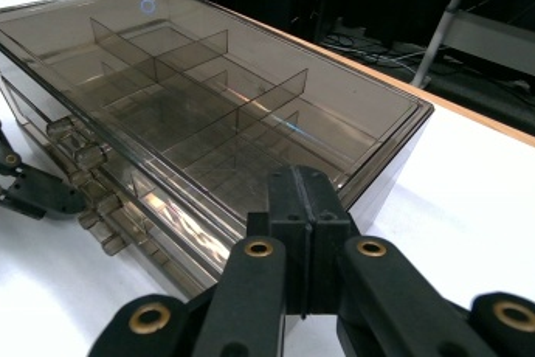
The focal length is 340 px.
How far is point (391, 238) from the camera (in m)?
0.240
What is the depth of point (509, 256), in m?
0.238
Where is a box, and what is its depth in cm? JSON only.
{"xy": [230, 97], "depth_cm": 26.5}
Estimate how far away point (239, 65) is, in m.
0.253
